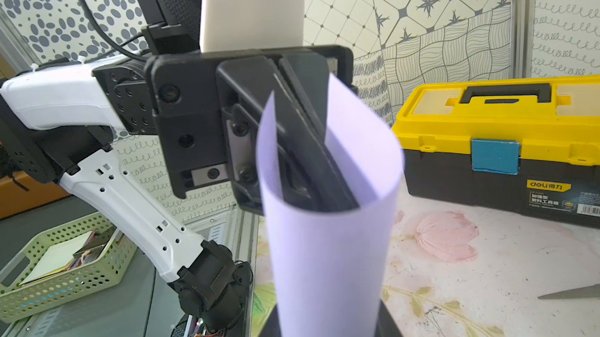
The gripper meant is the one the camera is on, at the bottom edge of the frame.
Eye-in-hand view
Q1. What is the remaining forward travel for the fingers to reach the yellow toolbox at [547, 148]?
A1. 305 mm

Q2. How much left-right adjustment before the fingers are lined up with the yellow toolbox at [547, 148]?
A2. Right by 312 mm

